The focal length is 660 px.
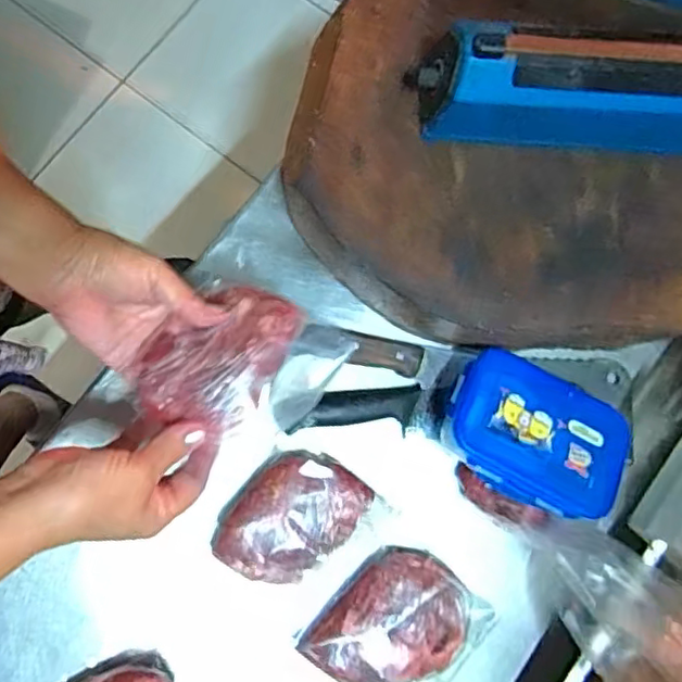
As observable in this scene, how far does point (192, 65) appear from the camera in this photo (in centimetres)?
128.0

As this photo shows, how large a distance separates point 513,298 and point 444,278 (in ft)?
0.182

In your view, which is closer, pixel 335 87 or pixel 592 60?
pixel 592 60

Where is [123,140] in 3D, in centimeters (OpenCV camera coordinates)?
(-44.4, -40.7, 125.6)

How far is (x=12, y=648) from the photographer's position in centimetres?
53.3

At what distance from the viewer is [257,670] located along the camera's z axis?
78.6 cm

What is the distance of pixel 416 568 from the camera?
581 mm

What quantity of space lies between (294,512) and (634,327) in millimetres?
308

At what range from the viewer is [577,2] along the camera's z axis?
0.576 meters

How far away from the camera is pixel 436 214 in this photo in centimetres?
54.6

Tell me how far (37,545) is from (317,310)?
0.326 metres

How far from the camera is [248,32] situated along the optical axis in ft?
4.272

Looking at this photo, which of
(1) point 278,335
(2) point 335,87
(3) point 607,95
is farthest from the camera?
(2) point 335,87

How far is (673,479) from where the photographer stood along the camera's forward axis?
565mm

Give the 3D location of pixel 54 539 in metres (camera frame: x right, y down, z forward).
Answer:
(-0.166, 0.113, 0.368)

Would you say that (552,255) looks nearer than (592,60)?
No

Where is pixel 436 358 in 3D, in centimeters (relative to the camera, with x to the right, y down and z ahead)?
(8.1, 1.3, 62.7)

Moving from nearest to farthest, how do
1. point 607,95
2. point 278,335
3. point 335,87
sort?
1. point 278,335
2. point 607,95
3. point 335,87

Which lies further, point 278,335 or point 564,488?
point 564,488

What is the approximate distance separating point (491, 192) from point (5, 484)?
41.8 centimetres

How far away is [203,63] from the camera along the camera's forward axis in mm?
1281

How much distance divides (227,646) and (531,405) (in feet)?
1.567

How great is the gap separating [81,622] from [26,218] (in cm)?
35.0
